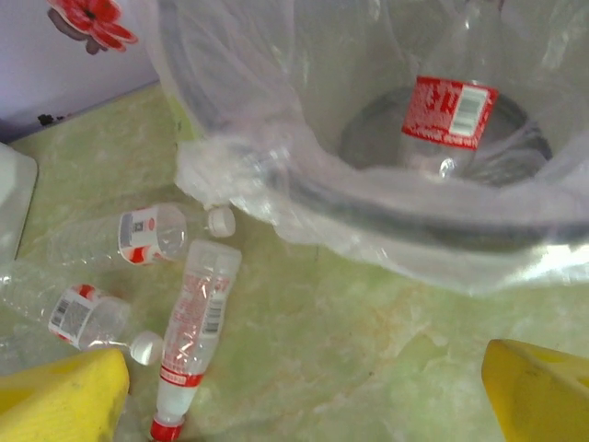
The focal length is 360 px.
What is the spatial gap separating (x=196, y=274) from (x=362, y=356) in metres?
0.182

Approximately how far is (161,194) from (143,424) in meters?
0.269

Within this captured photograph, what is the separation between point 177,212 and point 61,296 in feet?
0.578

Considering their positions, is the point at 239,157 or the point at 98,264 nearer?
the point at 239,157

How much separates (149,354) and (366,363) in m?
0.224

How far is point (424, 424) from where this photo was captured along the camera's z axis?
31.9 cm

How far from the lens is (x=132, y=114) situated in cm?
52.1

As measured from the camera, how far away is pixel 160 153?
48.6cm

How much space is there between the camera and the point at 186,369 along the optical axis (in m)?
0.349

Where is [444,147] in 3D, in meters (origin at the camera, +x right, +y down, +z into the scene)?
(0.105, -0.053, 0.255)

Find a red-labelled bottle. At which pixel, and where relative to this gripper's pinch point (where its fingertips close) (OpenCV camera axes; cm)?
[451, 110], offset (10.3, -11.2, 14.9)

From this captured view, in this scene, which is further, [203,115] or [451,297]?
[451,297]

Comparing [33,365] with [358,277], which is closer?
[358,277]

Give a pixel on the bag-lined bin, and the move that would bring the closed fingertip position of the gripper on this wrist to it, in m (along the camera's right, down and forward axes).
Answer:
(276,175), offset (-0.008, -0.051, 0.021)

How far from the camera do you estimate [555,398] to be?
0.225ft

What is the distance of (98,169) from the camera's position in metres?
0.511

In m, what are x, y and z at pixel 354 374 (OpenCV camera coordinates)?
(0.056, 0.148, 0.346)

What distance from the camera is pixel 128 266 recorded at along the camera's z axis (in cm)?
45.2

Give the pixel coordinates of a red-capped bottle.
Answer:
(193, 322)

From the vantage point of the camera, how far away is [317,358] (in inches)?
14.16
